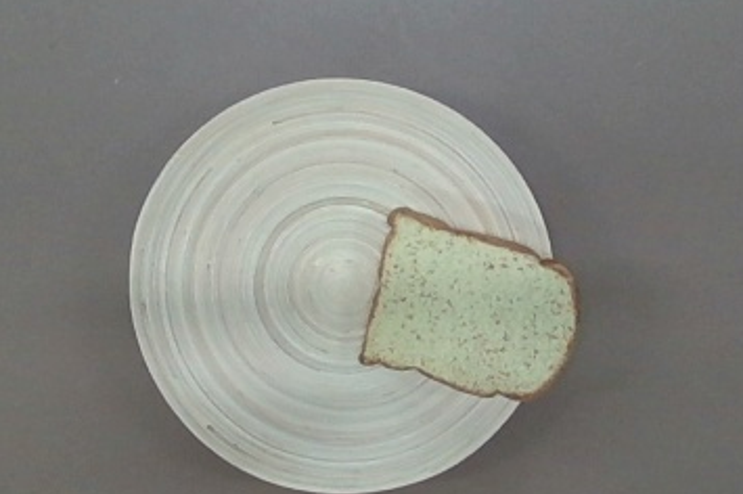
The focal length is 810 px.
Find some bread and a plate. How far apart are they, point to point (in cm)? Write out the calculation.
Bread: pixel (476, 312), depth ≈ 55.8 cm
Plate: pixel (262, 229), depth ≈ 58.3 cm
Difference in the image plane ≈ 16.1 cm
Depth difference = 58.3 − 55.8 = 2.5 cm
Straight-line distance = √(difference in the image plane² + depth difference²) = √(16.1² + 2.5²) = 16.3 cm
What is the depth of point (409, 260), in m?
0.57
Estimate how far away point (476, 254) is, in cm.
55.0
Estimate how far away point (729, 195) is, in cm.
58.3
